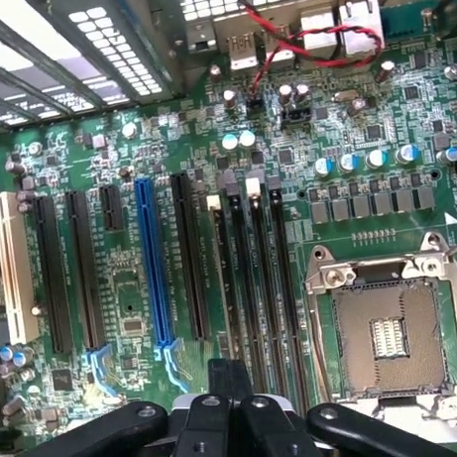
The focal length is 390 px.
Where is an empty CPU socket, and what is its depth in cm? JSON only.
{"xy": [385, 328], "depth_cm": 20.0}
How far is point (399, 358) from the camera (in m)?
0.198
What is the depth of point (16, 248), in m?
0.220
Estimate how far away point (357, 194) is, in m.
0.202
